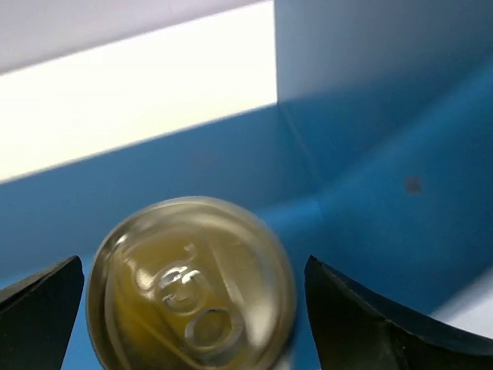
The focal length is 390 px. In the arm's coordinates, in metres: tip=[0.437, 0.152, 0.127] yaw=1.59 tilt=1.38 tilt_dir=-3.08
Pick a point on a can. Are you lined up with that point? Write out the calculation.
Can: at (192, 296)
Going straight down, the gripper lands at: (191, 268)
Error right in the picture ≈ 0.011 m
Error up in the picture ≈ -0.024 m
Picture right, in the arm's axes = (cos(yaw), sin(yaw)) = (cos(1.59), sin(1.59)) = (-0.019, 1.000)
Picture up, in the arm's axes = (-sin(yaw), cos(yaw)) = (-1.000, -0.019)
Move = error right · picture right + error up · picture up = 0.011 · (-0.019, 1.000) + (-0.024) · (-1.000, -0.019) = (0.024, 0.011) m
New position = tip + move = (0.437, 0.152) + (0.024, 0.011) = (0.461, 0.163) m
Length of the move = √(0.024² + 0.011²) = 0.026 m
Lined up (within 0.02 m)? 0.026 ≥ 0.02, so no
